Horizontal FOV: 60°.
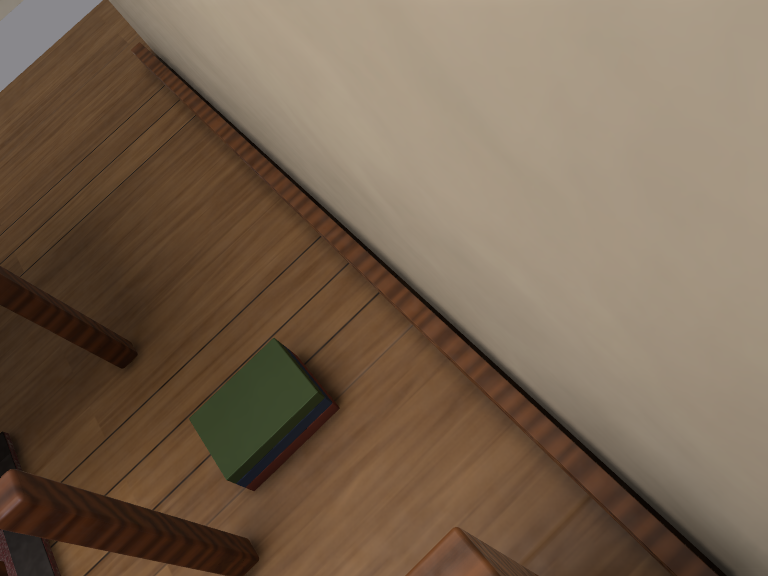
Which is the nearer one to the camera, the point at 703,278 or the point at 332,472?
the point at 703,278

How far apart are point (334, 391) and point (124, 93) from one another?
5.900ft

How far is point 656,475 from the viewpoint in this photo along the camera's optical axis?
101.2cm

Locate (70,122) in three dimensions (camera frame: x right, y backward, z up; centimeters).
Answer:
(-133.8, -286.2, 70.7)

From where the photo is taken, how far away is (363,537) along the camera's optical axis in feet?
4.998

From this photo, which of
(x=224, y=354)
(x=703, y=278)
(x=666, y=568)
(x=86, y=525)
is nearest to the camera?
(x=703, y=278)

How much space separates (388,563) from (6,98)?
2910 mm

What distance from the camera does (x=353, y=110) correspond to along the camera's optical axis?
76.4 cm

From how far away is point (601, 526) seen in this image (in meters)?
1.347

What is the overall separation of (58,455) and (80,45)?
81.04 inches

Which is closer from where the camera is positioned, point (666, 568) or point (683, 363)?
point (683, 363)

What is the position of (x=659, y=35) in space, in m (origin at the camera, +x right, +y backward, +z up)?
(0.107, -0.261, 0.098)

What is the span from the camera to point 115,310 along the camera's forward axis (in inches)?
86.55

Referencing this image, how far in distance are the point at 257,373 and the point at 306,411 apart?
0.571 ft

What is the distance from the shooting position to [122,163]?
257.3 cm

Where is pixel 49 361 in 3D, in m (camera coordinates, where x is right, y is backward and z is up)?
(-1.100, -2.205, -0.242)

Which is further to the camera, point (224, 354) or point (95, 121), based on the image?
point (95, 121)

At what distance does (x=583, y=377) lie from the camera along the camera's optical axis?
2.904ft

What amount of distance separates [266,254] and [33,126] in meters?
1.619

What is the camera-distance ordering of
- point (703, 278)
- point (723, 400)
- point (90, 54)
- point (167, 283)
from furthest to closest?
point (90, 54) → point (167, 283) → point (723, 400) → point (703, 278)

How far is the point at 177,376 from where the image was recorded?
1.962 metres

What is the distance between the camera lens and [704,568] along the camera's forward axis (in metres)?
1.162

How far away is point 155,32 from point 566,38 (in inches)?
80.04
